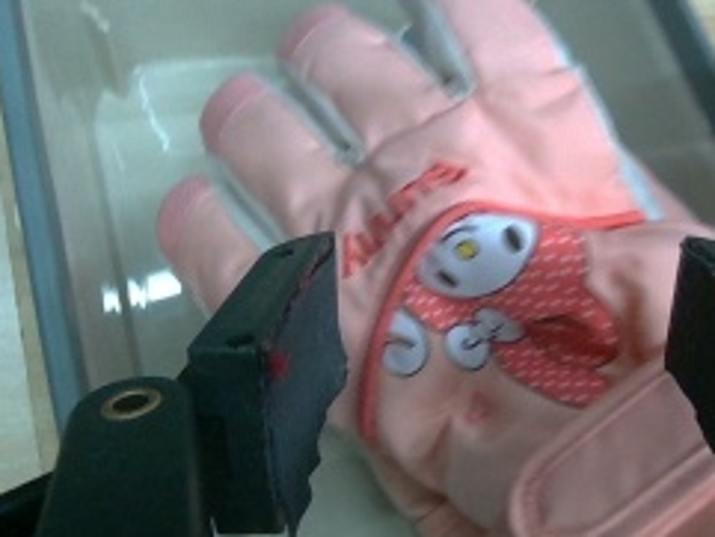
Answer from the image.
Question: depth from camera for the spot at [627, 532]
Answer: ~3.9 inches

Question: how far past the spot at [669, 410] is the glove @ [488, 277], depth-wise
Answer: ~1.2 inches

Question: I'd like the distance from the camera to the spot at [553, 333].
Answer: ~4.8 inches

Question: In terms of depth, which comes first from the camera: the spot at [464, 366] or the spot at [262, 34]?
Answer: the spot at [464, 366]

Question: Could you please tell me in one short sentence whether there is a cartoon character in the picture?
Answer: Yes, there is a cartoon character with a white face in the picture.

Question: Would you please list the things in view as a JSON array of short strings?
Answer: ["pink glove with a cartoon character", "translucent plastic container", "black gripper jaws"]

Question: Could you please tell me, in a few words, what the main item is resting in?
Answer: A shiny, translucent plastic container

